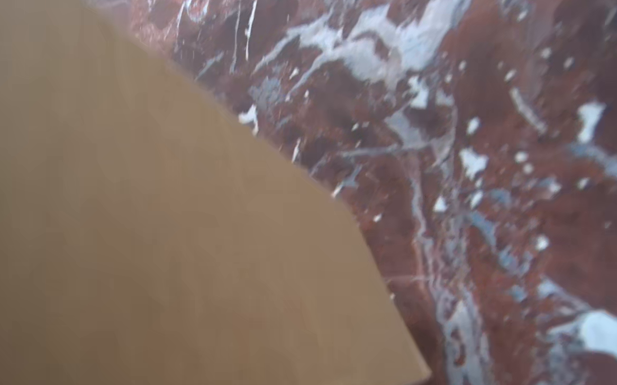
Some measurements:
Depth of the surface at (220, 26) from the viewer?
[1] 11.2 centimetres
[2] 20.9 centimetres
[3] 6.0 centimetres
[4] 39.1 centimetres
[2]
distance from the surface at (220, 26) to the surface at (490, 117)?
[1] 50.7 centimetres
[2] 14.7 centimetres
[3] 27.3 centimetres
[2]
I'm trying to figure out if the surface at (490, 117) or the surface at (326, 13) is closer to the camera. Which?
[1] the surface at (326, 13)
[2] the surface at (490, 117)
[2]
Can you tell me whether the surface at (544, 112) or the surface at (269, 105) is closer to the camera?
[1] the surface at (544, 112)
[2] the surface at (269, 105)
[1]
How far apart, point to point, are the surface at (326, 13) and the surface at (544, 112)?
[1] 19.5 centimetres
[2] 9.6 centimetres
[2]
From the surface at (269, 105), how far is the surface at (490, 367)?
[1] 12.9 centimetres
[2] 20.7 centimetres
[1]
